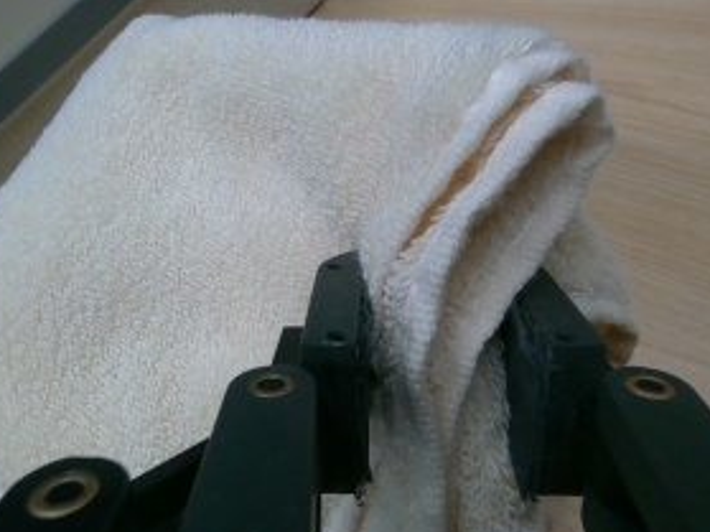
Tell me the distance from the camera to point (x=6, y=95). (Unit: metres) Answer in a sentence.
I'd say 0.221 m.
Distance of point (x=673, y=436) from the lens? (Unit: metres) Tell me briefly.
About 0.058 m from the camera.
Find which of point (x=44, y=77) and point (x=525, y=421) lies farther from the camera. Tell me briefly.
Point (x=44, y=77).
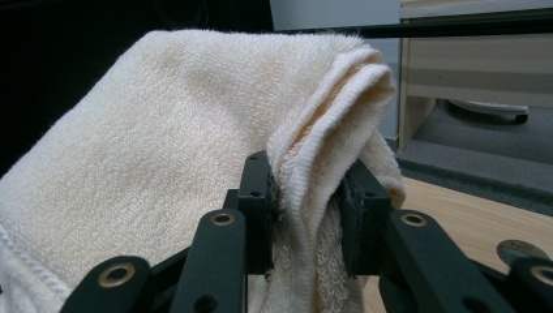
Tell me the distance from the camera to the towel seen at (x=196, y=131). (Unit: metres) Answer in a sentence.
I'd say 0.106 m.
Distance of point (x=544, y=176) from the lens? (Unit: metres) Tell me briefly.
About 1.176 m from the camera.
Find which of point (x=142, y=101) and point (x=402, y=118) lies farther from the camera. Tell me briefly.
Point (x=402, y=118).
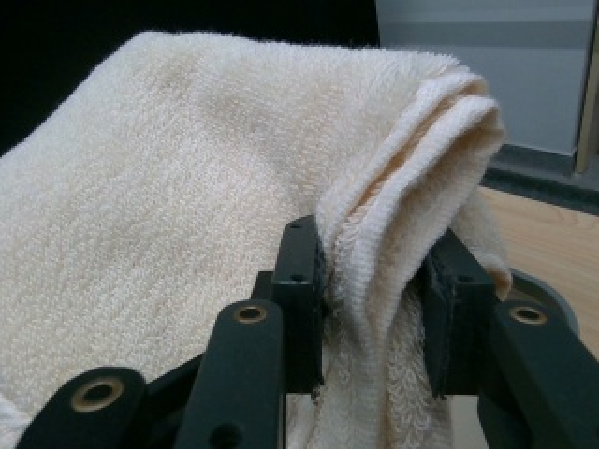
Tell me the distance from the camera to point (x=568, y=70). (Unit: metres) Answer in a sentence.
I'd say 1.098 m.
Distance of the towel seen at (x=167, y=204) from the lens? (Unit: metres) Tell me briefly.
About 0.110 m from the camera.
Find which of point (x=532, y=189) and point (x=223, y=113) lies farther from the camera. Tell me briefly.
Point (x=532, y=189).
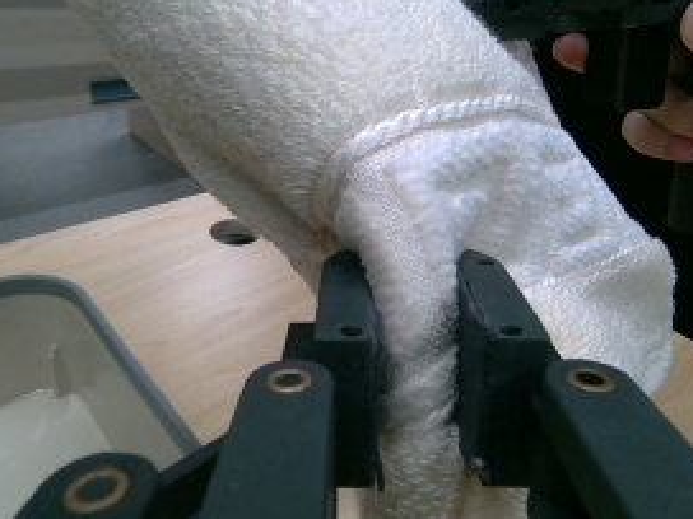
Tell me the distance from the camera to the towel seen at (x=424, y=212). (Unit: metres) Answer in a sentence.
I'd say 0.095 m.
Distance of point (x=266, y=153) from the lens? (Unit: metres) Tell me briefly.
About 0.104 m from the camera.
Find which of point (x=296, y=146) and the tray seen at (x=3, y=377) lies farther from the camera. Tell me briefly.
The tray seen at (x=3, y=377).
